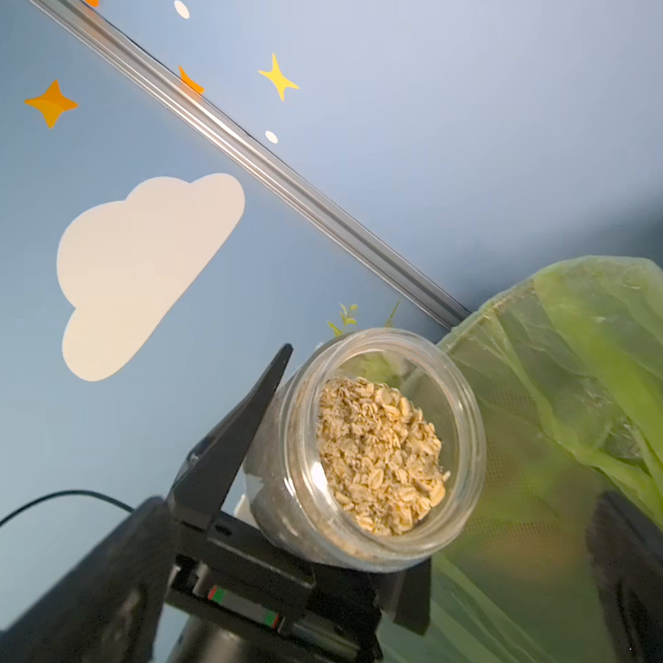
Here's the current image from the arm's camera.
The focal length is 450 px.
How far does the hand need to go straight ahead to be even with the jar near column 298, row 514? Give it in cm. 4.1
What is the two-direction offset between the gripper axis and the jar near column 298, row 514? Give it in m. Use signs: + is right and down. (-0.025, 0.051)
